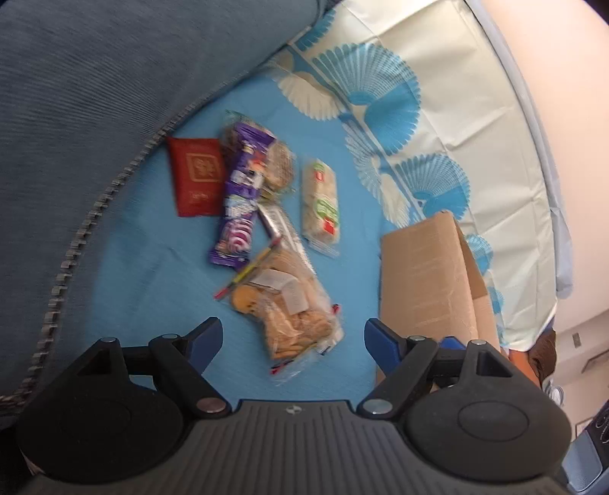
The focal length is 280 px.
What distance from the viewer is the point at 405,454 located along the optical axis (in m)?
0.043

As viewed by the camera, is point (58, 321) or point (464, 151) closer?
point (58, 321)

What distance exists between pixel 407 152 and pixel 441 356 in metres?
0.580

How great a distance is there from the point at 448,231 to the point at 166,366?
1.316ft

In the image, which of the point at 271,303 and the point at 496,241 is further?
the point at 496,241

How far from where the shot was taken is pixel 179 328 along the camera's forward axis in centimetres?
16.6

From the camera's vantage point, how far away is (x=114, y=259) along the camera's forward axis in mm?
150

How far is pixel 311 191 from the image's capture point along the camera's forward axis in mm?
317

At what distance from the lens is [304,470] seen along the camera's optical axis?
0.041 m

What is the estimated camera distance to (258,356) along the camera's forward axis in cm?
20.5

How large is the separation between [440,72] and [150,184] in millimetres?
585

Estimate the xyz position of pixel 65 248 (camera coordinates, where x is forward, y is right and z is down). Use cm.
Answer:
(8.9, -9.5, -0.3)

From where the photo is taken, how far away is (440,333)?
28.8 centimetres

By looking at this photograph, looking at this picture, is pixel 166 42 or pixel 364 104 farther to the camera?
pixel 364 104

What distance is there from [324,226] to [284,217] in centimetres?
4.7

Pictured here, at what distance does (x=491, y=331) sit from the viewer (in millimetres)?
468

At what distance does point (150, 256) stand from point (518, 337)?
1.632 meters

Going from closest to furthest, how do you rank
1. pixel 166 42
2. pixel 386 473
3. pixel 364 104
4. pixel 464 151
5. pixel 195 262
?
pixel 386 473 → pixel 166 42 → pixel 195 262 → pixel 364 104 → pixel 464 151

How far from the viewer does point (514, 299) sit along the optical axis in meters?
0.897

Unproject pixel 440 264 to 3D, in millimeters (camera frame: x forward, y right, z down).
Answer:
(349, 196, 13)

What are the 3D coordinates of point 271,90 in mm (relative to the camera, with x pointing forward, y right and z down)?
(372, -36, -245)

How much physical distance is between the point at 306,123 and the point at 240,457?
0.452 metres

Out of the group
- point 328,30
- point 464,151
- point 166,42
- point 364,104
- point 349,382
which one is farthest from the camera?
point 464,151
